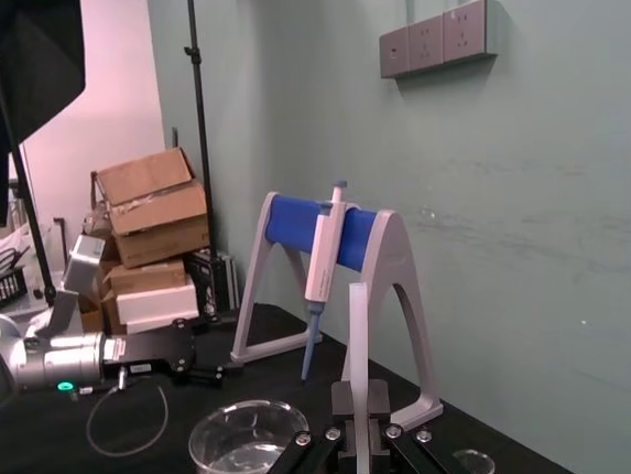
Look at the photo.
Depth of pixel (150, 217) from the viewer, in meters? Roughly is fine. Roughly 1.80 meters from the viewpoint.
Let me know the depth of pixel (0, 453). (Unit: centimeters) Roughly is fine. 52 centimeters, roughly.
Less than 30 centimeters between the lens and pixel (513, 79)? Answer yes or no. No
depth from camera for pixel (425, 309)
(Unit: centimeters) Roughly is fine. About 95 centimeters from the camera.
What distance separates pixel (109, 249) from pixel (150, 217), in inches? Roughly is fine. Looks like 18 inches.
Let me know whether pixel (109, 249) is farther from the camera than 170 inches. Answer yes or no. No
